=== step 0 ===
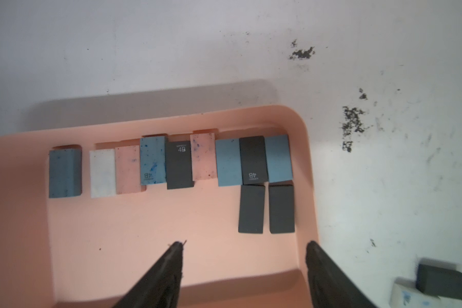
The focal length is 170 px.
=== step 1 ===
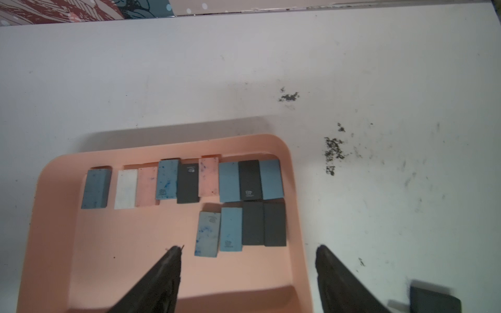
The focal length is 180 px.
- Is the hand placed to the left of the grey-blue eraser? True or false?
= False
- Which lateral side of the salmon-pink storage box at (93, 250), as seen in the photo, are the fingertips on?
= right
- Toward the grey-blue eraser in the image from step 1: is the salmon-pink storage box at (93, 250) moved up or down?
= up
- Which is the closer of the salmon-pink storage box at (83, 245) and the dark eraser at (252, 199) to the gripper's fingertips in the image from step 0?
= dark eraser
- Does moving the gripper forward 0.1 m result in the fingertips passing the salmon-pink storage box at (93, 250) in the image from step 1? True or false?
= True
